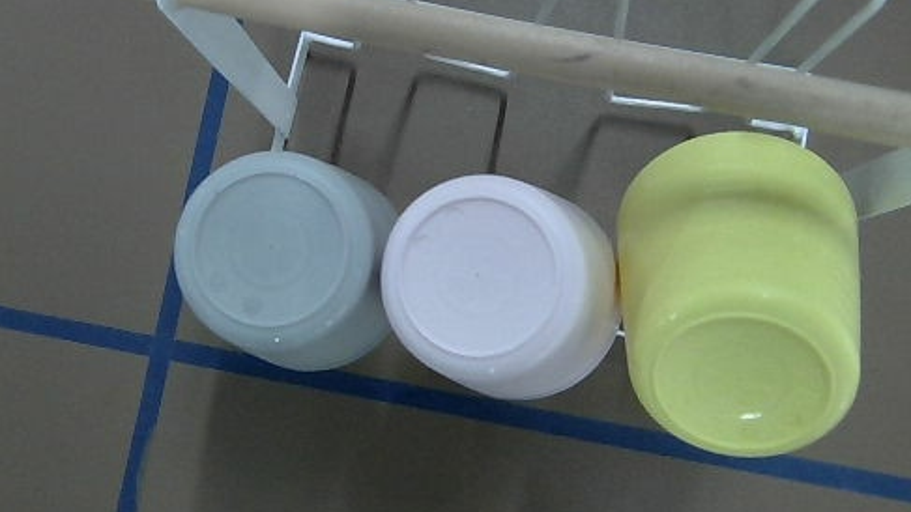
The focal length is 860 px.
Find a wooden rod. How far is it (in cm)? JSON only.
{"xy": [857, 111], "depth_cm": 21.4}
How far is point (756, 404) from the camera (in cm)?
22.7
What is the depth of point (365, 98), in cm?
40.8
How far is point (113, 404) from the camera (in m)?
0.404
